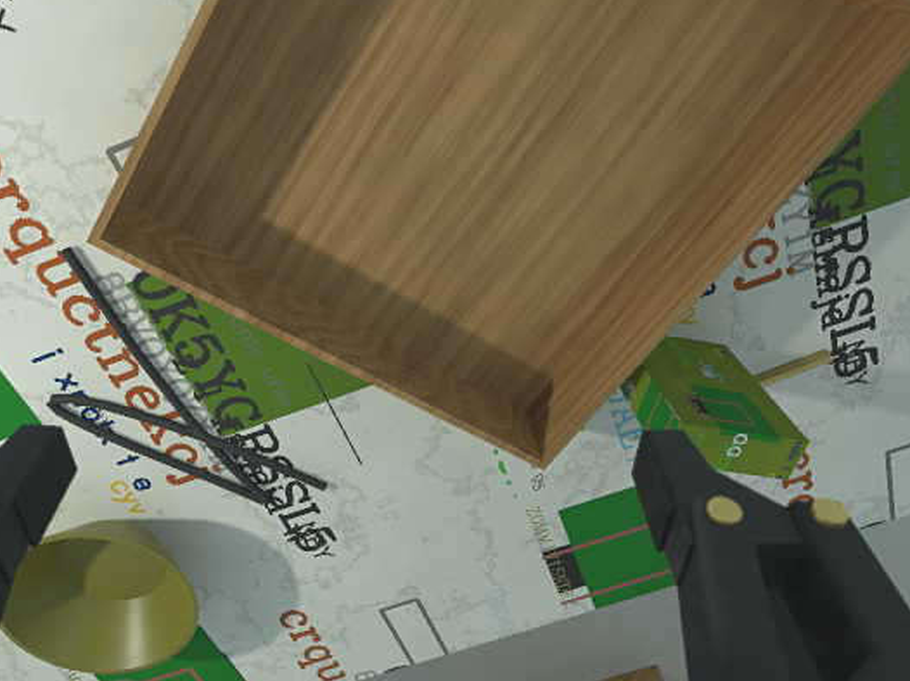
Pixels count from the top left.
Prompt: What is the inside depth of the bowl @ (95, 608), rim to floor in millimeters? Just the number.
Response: 37

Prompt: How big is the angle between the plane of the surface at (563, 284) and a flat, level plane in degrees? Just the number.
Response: 0

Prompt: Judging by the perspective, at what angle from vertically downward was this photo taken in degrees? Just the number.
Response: 31

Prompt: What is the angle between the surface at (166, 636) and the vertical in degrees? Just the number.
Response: 35

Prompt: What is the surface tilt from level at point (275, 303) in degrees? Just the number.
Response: 90

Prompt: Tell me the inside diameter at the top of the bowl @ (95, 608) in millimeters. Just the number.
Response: 127

